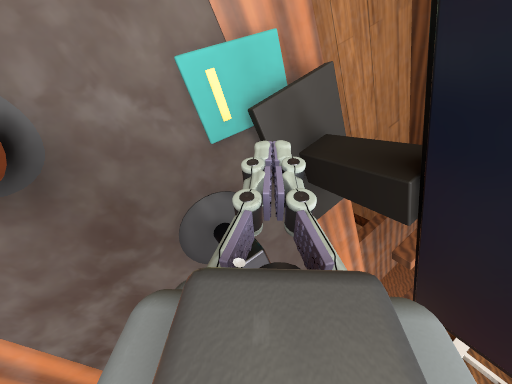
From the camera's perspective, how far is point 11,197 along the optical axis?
16.0 cm

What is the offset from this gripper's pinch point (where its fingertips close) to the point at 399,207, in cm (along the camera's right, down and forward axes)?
(10.9, 3.2, 2.3)

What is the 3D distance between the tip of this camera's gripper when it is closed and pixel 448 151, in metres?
0.105

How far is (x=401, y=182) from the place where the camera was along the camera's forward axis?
146mm

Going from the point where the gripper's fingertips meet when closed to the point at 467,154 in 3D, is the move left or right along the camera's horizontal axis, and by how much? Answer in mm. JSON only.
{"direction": "right", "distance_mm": 105}

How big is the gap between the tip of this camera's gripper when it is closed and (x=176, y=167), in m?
0.123

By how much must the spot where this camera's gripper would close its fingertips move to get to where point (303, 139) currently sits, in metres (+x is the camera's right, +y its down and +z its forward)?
(0.048, -0.048, 0.105)

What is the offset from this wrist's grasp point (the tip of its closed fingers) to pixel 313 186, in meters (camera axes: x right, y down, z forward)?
(0.072, 0.011, 0.142)

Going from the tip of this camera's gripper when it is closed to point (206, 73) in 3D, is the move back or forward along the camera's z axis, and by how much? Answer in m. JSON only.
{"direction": "forward", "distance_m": 0.049}

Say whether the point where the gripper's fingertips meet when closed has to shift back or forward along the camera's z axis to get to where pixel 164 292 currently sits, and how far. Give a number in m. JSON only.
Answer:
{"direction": "back", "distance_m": 0.087}

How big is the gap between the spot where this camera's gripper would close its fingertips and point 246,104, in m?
0.115

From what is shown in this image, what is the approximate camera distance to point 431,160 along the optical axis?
123 millimetres

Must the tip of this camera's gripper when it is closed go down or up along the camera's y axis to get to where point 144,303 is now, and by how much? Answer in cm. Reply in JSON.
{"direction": "down", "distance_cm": 4.7}

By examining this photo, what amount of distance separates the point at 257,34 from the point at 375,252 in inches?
44.61

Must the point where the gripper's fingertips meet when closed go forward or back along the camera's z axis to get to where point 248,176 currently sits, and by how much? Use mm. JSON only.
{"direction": "back", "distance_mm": 19}

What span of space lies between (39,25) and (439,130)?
275 millimetres

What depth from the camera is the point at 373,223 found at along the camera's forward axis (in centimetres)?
94.7

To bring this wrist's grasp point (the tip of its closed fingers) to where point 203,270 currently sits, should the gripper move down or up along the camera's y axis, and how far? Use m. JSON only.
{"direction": "down", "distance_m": 0.032}

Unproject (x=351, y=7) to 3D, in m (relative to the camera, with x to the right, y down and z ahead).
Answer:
(0.545, -1.053, 1.092)

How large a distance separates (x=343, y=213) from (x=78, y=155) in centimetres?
41.6
